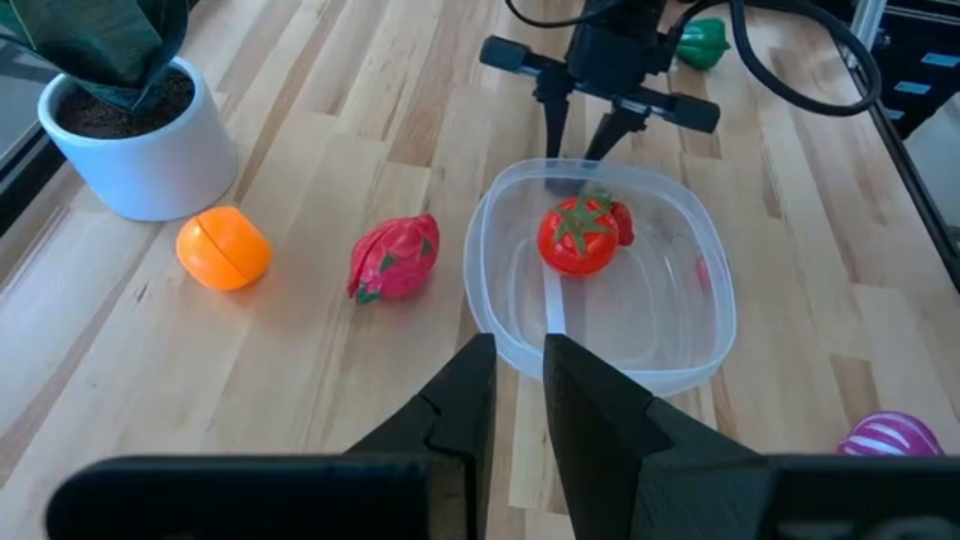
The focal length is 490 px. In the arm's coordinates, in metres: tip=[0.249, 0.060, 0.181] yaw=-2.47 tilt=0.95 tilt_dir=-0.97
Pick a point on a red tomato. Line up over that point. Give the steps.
Red tomato: pixel (578, 236)
Spot straight below the gripper: (468, 507)
Error right in the image ≈ 0.069 m
Error up in the image ≈ 0.167 m
Image right, in the arm's axes = (cos(yaw), sin(yaw)) = (cos(-2.47), sin(-2.47)) = (-0.783, -0.622)
Image up, in the arm's axes = (-sin(yaw), cos(yaw)) = (0.622, -0.783)
Move = error right · image right + error up · image up = 0.069 · (-0.783, -0.622) + 0.167 · (0.622, -0.783) = (0.050, -0.174) m
Target = tip + move = (0.249, 0.060) + (0.050, -0.174) = (0.299, -0.114) m
Length of the move = √(0.050² + (-0.174)²) = 0.181 m
Lined up to begin with (within 0.02 m)? 0.181 ≥ 0.02, so no
